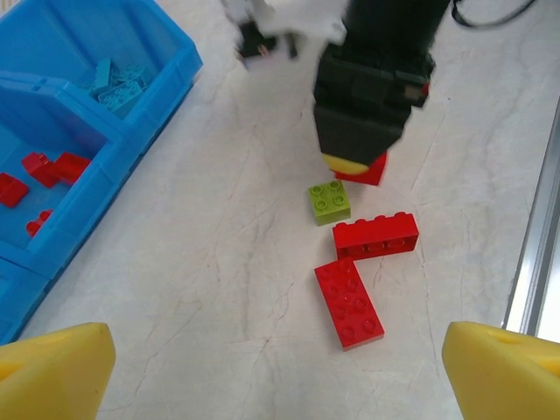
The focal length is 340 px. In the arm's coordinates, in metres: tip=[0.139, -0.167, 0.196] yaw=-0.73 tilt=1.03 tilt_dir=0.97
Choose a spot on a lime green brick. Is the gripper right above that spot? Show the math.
Lime green brick: at (330, 201)
Spot straight below the gripper: (330, 393)
Error right in the picture ≈ 0.015 m
Error up in the picture ≈ 0.149 m
Picture right, in the arm's axes = (cos(yaw), sin(yaw)) = (cos(-0.73), sin(-0.73)) = (0.745, -0.667)
Picture up, in the arm's axes = (-sin(yaw), cos(yaw)) = (0.667, 0.745)
Move = error right · picture right + error up · picture up = 0.015 · (0.745, -0.667) + 0.149 · (0.667, 0.745) = (0.111, 0.101) m
New position = tip + move = (0.139, -0.167) + (0.111, 0.101) = (0.250, -0.066) m
Distance to move = √(0.111² + 0.101²) = 0.150 m
Lined up (within 0.02 m)? 0.150 ≥ 0.02, so no
